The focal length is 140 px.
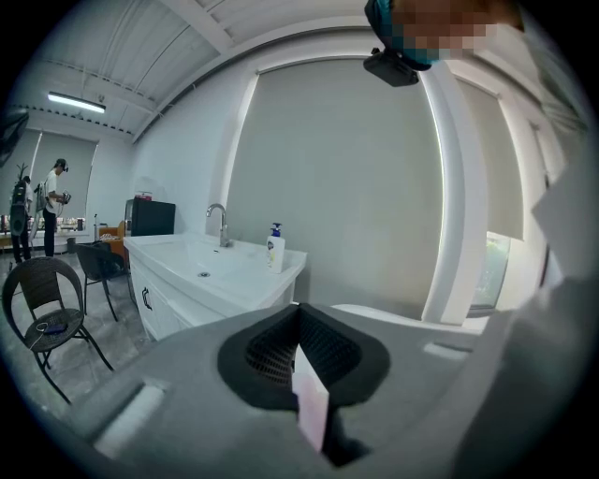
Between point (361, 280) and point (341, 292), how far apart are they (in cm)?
14.5

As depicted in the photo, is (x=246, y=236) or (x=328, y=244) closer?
(x=328, y=244)

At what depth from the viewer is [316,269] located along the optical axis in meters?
0.846

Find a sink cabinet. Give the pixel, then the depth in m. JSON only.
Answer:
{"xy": [202, 272], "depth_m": 0.670}

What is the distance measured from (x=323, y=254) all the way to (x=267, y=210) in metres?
0.473

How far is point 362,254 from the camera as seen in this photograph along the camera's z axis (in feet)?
2.510

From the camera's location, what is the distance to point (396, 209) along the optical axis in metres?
0.698

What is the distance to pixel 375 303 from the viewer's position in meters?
0.746

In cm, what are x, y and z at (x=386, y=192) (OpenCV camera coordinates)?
(50.5, -25.4, 71.1)

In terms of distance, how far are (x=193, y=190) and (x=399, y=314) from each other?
1737 mm

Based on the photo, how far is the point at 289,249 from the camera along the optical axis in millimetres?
888

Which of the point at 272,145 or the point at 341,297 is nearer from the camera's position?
the point at 341,297

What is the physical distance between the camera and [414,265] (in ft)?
2.214

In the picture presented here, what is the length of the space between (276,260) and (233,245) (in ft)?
1.343

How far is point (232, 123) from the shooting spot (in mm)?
906

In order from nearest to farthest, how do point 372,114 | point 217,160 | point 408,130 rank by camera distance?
point 408,130
point 372,114
point 217,160

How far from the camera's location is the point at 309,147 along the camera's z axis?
83.0cm

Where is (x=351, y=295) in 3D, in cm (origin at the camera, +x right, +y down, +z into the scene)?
(32.5, 35.7, 79.0)
